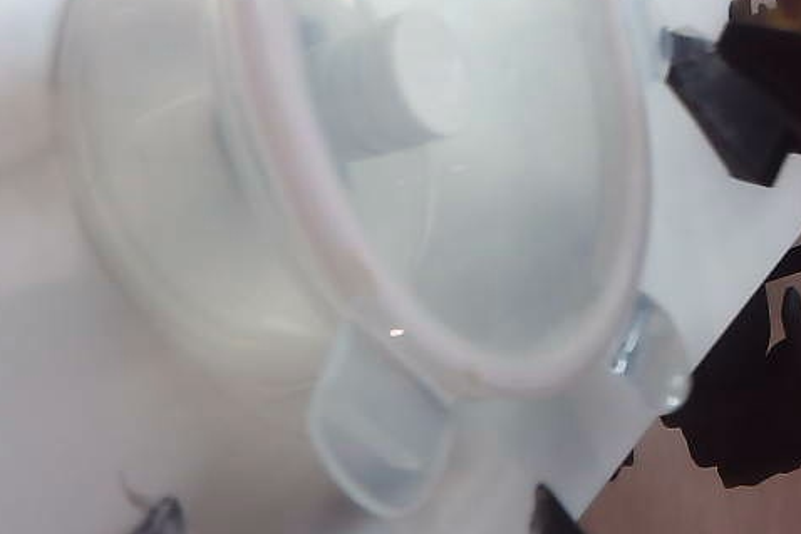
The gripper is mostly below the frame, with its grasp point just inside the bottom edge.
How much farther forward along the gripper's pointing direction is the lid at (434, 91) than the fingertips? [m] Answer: 0.11 metres
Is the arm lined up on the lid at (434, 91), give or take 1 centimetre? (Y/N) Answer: N
